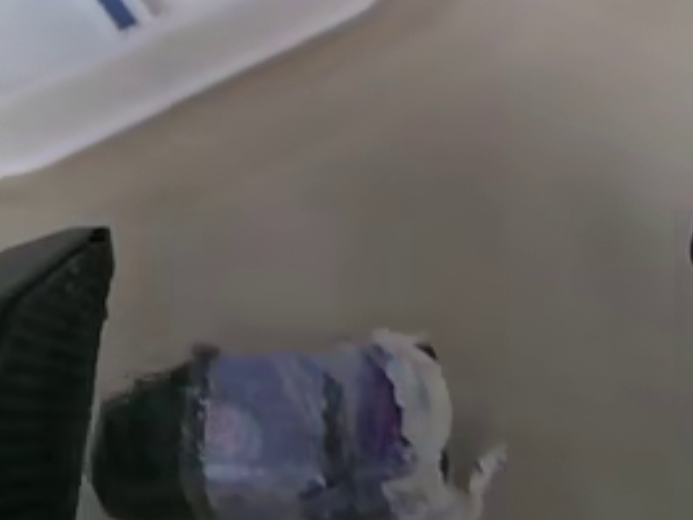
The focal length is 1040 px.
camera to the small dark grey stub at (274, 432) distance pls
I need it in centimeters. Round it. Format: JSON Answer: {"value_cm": 11}
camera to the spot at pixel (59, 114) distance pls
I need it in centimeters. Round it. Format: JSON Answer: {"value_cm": 14}
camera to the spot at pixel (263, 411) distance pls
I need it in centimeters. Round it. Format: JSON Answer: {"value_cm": 11}
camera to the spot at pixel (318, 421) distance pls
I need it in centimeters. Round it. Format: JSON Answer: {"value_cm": 11}
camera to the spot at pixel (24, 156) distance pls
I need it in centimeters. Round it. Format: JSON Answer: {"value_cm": 14}
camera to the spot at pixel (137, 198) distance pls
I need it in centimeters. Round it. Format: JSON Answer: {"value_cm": 14}
